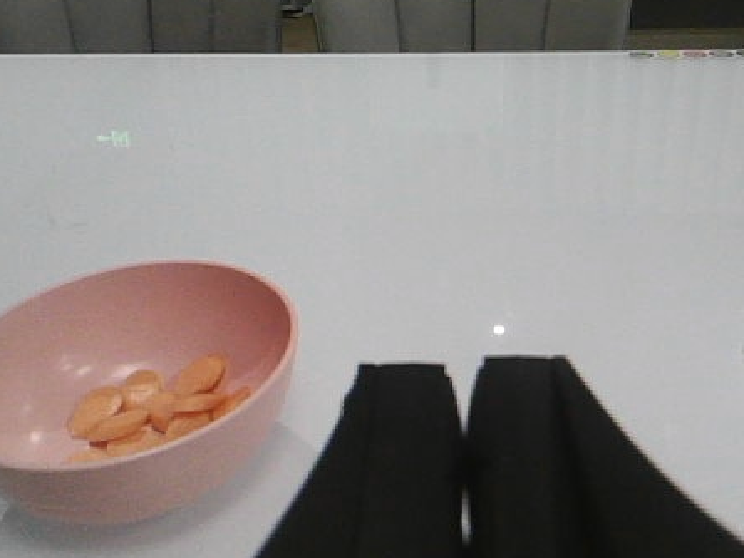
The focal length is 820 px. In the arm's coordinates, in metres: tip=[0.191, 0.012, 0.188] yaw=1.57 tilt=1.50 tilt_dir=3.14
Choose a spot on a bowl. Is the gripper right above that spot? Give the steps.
Bowl: pixel (131, 483)
Going straight down, the gripper lands at: (465, 424)
Offset right in the picture ≈ -0.111 m
Offset up in the picture ≈ 0.112 m, after correcting for the viewing angle (in raw pixels, the point is below the landing spot)
Picture right, in the arm's axes = (cos(yaw), sin(yaw)) = (cos(1.57), sin(1.57)) = (0.001, 1.000)
Picture up, in the arm's axes = (-sin(yaw), cos(yaw)) = (-1.000, 0.001)
Move = offset right × picture right + offset up × picture up = -0.111 × (0.001, 1.000) + 0.112 × (-1.000, 0.001) = (-0.112, -0.111) m
New position = tip + move = (0.191, 0.012) + (-0.112, -0.111) = (0.079, -0.099) m
Distance to move = √((-0.112)² + (-0.111)²) = 0.158 m
Lined up (within 0.02 m)? 0.158 ≥ 0.02, so no
